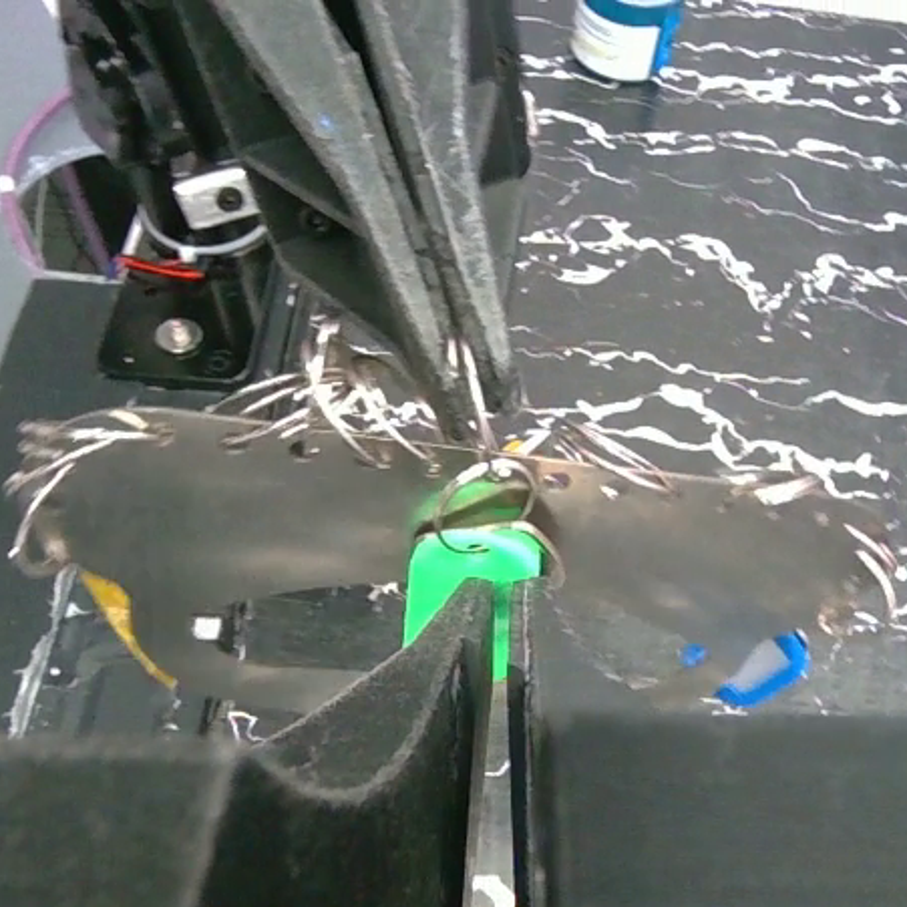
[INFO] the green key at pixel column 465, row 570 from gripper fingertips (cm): 1.1
